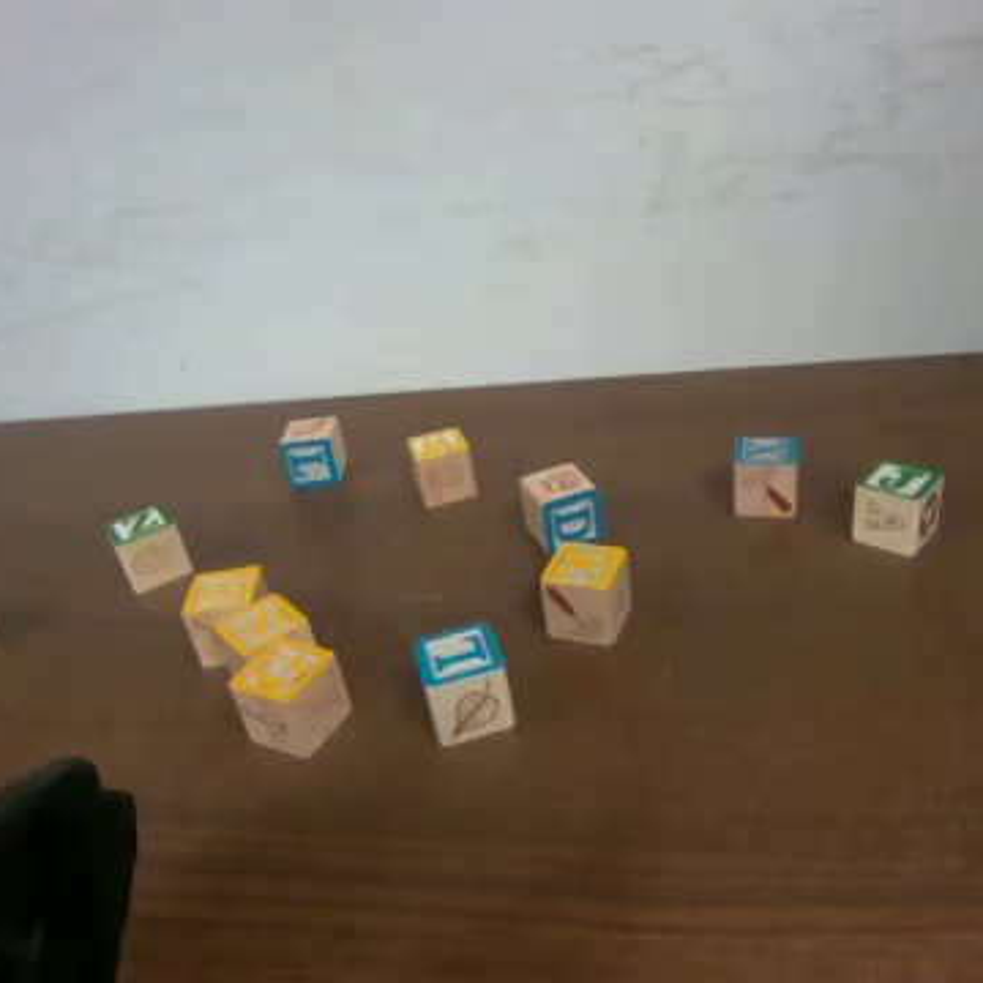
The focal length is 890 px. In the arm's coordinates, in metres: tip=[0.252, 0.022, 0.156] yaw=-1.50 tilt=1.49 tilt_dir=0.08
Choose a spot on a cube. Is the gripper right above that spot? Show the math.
Cube: pixel (288, 686)
Spot straight below the gripper: below the image
Gap right in the image ~ -0.117 m
Gap up in the image ~ 0.189 m
Image right, in the arm's axes = (cos(yaw), sin(yaw)) = (cos(-1.50), sin(-1.50)) = (0.071, -0.997)
Image up, in the arm's axes = (-sin(yaw), cos(yaw)) = (0.997, 0.071)
Move = gap right * image right + gap up * image up = -0.117 * (0.071, -0.997) + 0.189 * (0.997, 0.071) = (0.180, 0.130) m
Goal = tip + move = (0.252, 0.022) + (0.180, 0.130) = (0.432, 0.152) m
Distance to move = sqrt(0.180**2 + 0.130**2) = 0.222 m
Lined up (within 0.02 m)? 0.222 >= 0.02, so no
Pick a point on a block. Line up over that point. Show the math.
Block: pixel (462, 673)
Spot straight below the gripper: below the image
Gap right in the image ~ -0.049 m
Gap up in the image ~ 0.187 m
Image right, in the arm's axes = (cos(yaw), sin(yaw)) = (cos(-1.50), sin(-1.50)) = (0.071, -0.997)
Image up, in the arm's axes = (-sin(yaw), cos(yaw)) = (0.997, 0.071)
Move = gap right * image right + gap up * image up = -0.049 * (0.071, -0.997) + 0.187 * (0.997, 0.071) = (0.183, 0.062) m
Goal = tip + move = (0.252, 0.022) + (0.183, 0.062) = (0.435, 0.084) m
Distance to move = sqrt(0.183**2 + 0.062**2) = 0.193 m
Lined up before the move (within 0.02 m)? 0.193 >= 0.02, so no
